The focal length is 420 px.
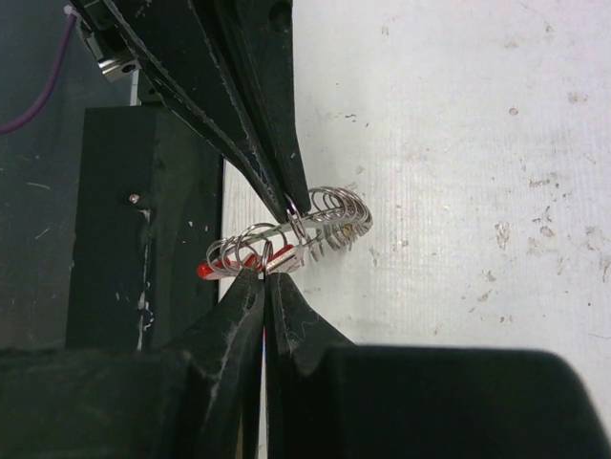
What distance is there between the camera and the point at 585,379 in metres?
0.318

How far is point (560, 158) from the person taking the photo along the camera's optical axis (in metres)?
0.341

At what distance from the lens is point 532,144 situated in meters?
0.344

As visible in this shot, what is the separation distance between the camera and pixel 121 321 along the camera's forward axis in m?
0.345

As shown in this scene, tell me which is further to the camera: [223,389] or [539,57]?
[539,57]

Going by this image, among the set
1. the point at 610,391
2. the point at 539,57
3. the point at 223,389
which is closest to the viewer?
the point at 223,389

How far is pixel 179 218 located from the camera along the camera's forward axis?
35.5cm

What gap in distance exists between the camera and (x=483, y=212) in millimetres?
339

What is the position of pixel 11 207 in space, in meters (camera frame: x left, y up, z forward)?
(0.277, 0.021, 0.368)

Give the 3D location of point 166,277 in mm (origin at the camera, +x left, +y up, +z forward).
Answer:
(120, -42, 349)

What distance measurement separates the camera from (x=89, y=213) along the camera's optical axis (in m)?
0.361

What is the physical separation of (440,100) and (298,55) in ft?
0.422

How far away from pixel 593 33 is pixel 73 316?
1.633 ft

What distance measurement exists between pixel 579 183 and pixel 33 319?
0.471 metres

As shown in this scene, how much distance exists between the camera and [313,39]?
0.370m

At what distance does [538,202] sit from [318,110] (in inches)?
7.52

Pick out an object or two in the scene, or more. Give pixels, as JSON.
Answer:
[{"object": "keyring", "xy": [260, 234]}]

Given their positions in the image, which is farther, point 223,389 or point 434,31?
point 434,31
